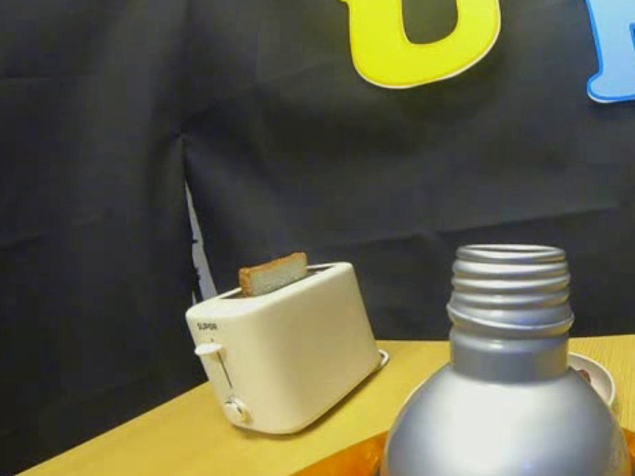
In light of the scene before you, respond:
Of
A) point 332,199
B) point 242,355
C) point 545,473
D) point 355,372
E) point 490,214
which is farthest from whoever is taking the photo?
point 332,199

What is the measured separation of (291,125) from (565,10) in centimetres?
53.6

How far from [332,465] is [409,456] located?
35mm

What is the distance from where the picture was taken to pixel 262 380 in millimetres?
442

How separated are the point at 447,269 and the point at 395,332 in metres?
0.18

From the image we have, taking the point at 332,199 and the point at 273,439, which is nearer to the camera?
the point at 273,439

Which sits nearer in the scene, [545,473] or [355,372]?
[545,473]

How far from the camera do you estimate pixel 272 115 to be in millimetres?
883

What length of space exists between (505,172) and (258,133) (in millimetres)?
528

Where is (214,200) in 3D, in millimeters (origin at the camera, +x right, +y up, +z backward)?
(-250, 98, -1049)

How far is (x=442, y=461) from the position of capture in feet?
0.28

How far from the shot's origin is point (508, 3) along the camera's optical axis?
0.56m

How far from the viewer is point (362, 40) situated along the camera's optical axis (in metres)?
0.73

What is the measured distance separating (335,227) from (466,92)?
1.153 ft

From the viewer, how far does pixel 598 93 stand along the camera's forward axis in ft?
1.62

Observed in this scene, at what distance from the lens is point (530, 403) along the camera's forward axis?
8.3 cm

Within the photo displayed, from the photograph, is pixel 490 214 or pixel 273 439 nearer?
pixel 273 439

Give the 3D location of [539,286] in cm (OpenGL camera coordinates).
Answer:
(4.6, -1.2, -8.5)

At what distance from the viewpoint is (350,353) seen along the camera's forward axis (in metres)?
0.52

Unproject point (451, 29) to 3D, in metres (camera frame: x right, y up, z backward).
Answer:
(0.178, 0.381, -0.622)

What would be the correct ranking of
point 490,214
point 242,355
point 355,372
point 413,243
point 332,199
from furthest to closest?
1. point 332,199
2. point 413,243
3. point 490,214
4. point 355,372
5. point 242,355

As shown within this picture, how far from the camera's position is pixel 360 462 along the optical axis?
11.8 centimetres

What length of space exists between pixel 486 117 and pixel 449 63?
12.1 centimetres
